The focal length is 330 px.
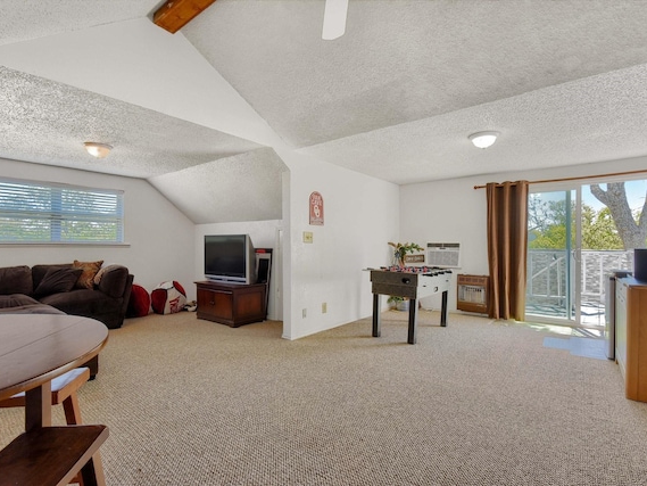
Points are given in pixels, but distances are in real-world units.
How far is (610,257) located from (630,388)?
2.68 meters

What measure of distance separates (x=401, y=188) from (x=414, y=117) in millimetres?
3009

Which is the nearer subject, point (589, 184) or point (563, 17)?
point (563, 17)

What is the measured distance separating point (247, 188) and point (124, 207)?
7.27ft

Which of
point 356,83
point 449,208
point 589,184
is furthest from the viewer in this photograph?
point 449,208

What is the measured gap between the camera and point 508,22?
206 centimetres

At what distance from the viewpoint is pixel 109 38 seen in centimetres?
231

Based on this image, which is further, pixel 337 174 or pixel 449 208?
pixel 449 208

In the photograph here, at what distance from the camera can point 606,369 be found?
2971 mm

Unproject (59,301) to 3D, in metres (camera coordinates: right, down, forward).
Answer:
(-3.10, 0.68, 3.79)

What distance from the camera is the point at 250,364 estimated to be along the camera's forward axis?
2969mm

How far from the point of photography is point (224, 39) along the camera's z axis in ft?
8.60

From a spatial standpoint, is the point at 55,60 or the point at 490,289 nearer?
the point at 55,60

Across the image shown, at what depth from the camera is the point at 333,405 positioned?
7.35 feet

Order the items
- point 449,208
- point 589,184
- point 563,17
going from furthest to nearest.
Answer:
point 449,208
point 589,184
point 563,17

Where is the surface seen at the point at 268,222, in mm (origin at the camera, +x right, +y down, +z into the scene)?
(-850, -316, 5084)

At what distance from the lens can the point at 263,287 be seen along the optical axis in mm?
4759

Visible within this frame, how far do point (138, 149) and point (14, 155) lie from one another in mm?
1636

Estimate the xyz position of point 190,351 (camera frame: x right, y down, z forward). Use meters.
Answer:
(-1.36, 1.10, 3.34)

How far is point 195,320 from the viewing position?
473 cm

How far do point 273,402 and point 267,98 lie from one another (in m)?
2.60

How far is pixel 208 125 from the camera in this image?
2948 mm

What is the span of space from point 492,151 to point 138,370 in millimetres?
4306
